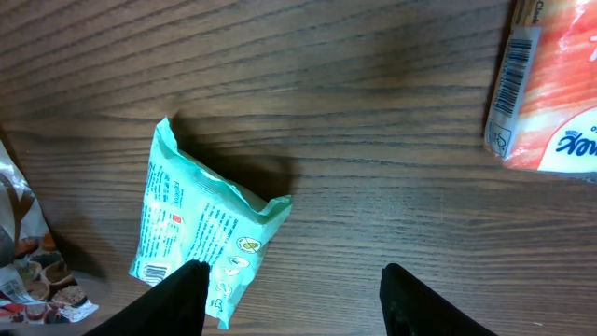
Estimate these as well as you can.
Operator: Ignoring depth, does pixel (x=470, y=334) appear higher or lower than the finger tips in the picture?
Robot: Lower.
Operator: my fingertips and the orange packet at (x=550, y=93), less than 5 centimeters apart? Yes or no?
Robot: No.
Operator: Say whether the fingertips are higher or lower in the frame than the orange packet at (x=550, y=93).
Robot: Lower.
